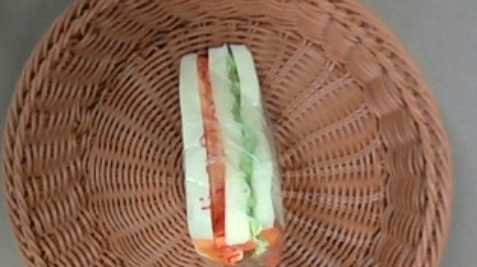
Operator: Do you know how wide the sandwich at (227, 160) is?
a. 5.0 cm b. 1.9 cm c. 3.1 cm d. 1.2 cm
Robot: a
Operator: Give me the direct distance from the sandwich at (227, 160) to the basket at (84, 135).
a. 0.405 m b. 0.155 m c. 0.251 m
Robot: b
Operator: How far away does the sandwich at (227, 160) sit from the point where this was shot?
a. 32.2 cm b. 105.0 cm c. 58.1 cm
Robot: a
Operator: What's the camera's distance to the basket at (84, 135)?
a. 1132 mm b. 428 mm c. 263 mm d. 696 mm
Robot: b
